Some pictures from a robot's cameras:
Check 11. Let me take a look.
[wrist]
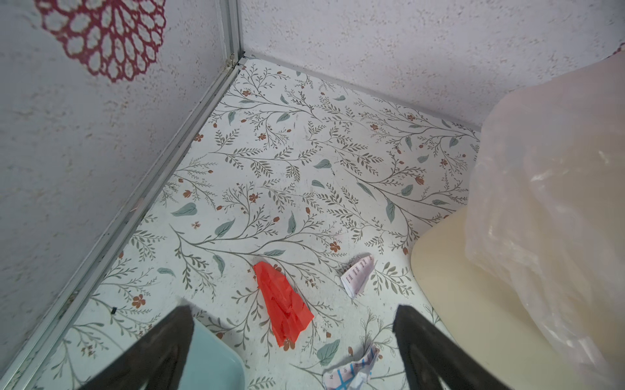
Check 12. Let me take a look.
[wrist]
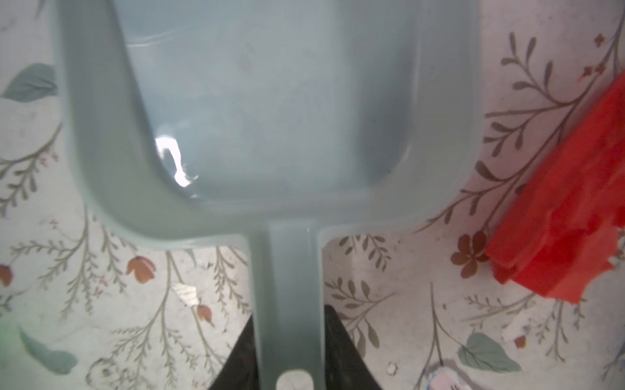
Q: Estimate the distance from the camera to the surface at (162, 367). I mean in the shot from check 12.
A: 0.100 m.
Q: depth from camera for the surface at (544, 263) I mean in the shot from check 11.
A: 0.133 m.
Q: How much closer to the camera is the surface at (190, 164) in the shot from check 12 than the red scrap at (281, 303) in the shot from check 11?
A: 0.178 m.
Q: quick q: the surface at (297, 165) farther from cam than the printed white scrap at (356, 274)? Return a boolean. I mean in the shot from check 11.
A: True
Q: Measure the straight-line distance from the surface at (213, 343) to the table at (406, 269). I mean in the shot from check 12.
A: 0.091 m.
